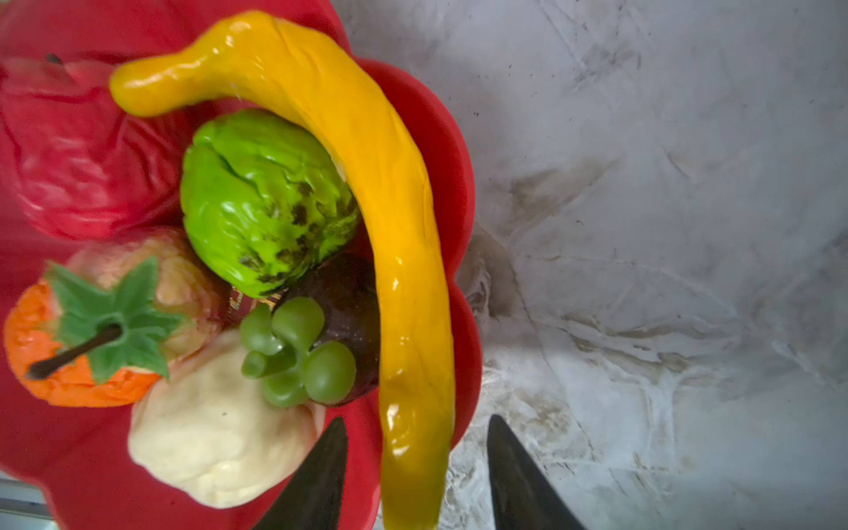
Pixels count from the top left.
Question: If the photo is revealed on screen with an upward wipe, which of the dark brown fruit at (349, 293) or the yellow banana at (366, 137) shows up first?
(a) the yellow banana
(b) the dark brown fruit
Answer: b

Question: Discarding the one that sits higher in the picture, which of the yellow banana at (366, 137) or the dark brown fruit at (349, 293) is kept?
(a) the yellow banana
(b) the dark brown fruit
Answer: b

